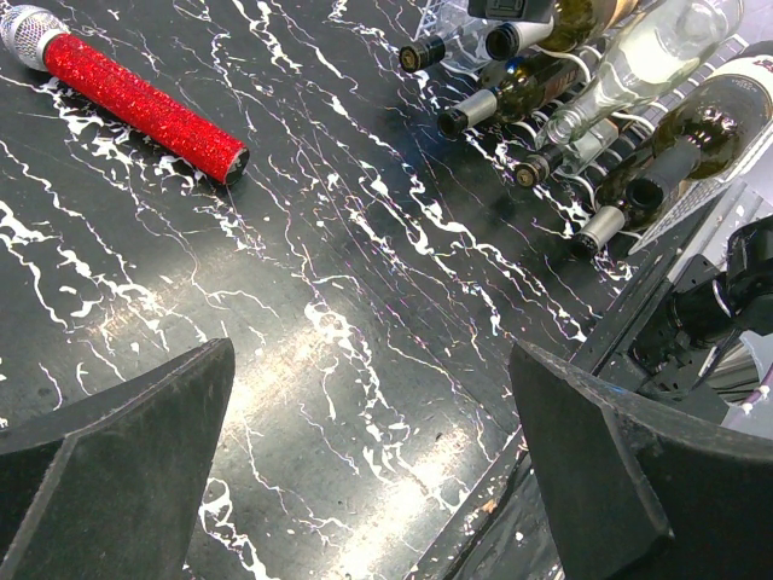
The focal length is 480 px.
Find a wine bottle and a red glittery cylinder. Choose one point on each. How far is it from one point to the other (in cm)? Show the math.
Wine bottle: at (516, 85), depth ≈ 51.7 cm
Red glittery cylinder: at (114, 87), depth ≈ 40.3 cm
Offset across the image ≈ 38.3 cm
Depth offset = 51.7 - 40.3 = 11.4 cm
Total distance = sqrt(offset across the image^2 + depth offset^2) = sqrt(38.3^2 + 11.4^2) = 40.0 cm
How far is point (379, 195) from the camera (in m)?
0.477
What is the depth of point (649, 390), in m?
0.467
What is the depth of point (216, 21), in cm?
51.7
